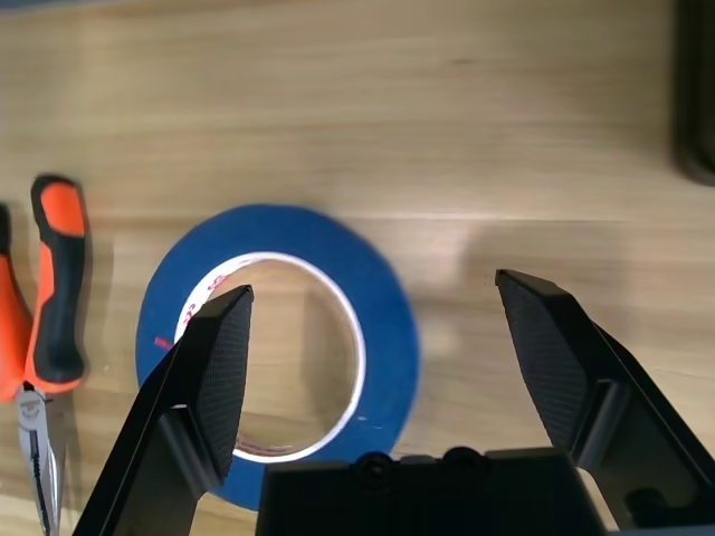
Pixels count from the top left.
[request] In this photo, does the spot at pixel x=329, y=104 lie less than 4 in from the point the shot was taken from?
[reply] Nope.
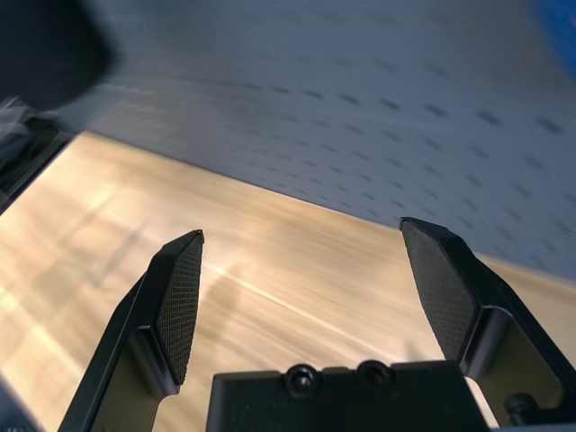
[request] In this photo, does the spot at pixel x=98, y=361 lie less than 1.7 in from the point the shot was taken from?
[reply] Nope.
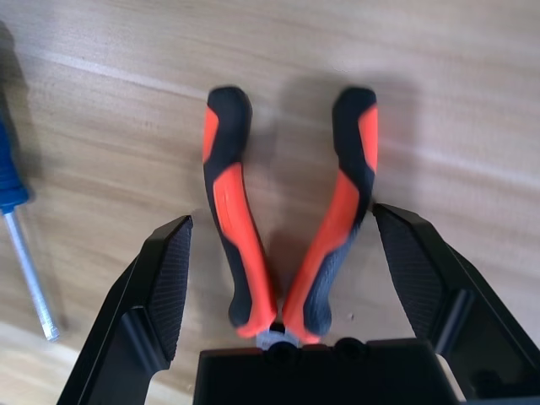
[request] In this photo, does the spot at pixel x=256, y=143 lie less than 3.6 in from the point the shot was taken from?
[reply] Nope.
